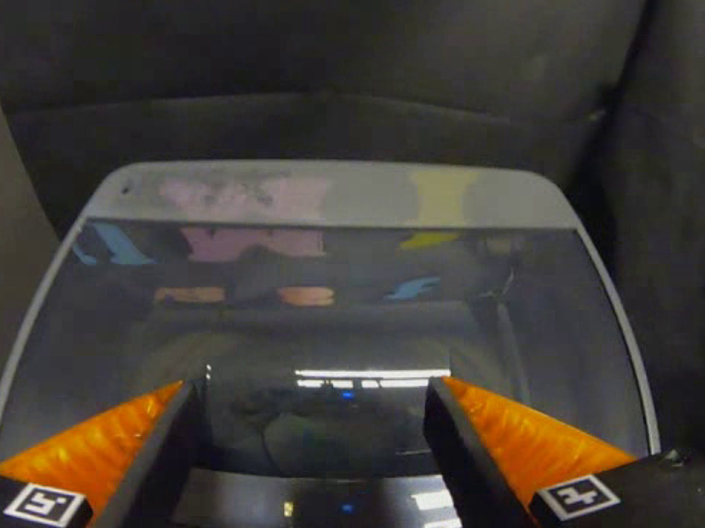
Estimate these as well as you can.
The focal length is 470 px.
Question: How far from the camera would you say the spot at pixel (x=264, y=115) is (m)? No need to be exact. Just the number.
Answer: 0.54

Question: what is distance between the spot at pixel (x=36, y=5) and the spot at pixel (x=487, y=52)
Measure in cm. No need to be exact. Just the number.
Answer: 54

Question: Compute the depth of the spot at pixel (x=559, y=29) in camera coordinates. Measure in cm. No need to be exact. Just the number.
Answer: 47

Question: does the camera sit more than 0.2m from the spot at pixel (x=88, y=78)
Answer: Yes.

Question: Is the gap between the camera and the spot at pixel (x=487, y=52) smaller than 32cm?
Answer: No.

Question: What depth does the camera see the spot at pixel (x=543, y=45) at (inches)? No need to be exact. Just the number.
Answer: 19

